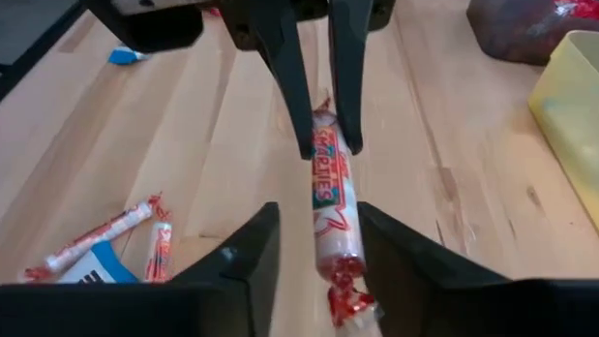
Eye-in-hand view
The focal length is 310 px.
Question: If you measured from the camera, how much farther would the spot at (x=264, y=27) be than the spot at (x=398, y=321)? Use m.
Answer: 0.038 m

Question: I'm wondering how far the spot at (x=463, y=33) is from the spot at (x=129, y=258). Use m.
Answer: 0.428 m

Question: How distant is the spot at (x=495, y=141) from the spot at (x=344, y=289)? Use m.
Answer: 0.260 m

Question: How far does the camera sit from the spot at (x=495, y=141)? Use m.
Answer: 0.280 m

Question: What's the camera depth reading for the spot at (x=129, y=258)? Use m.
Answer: 0.193 m

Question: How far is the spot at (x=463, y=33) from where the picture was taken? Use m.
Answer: 0.390 m

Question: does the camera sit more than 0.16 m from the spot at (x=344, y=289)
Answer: no

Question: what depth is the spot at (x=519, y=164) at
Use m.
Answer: 0.266 m

